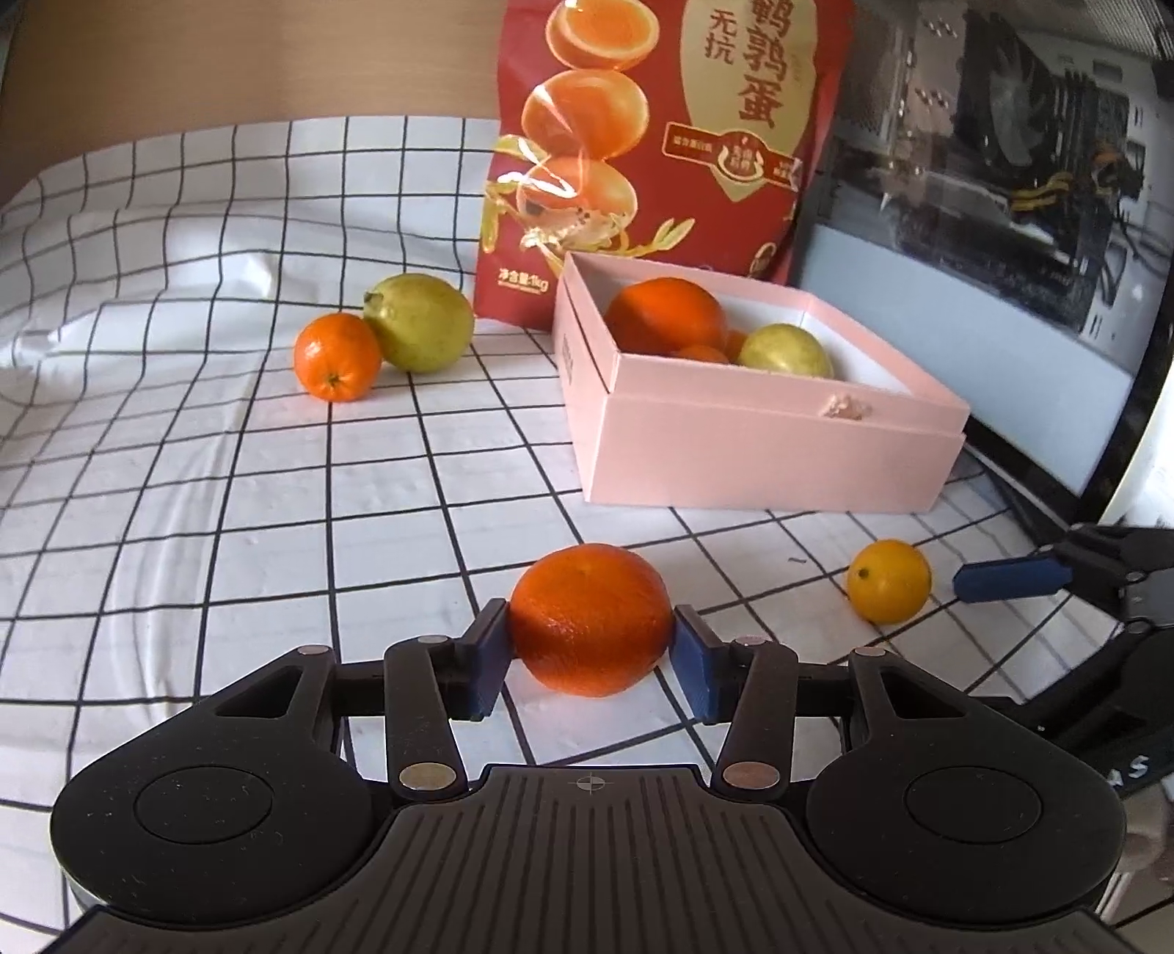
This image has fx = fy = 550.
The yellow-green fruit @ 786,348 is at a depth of 11.7 inches.
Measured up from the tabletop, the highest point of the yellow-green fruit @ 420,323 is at 2.3 inches.
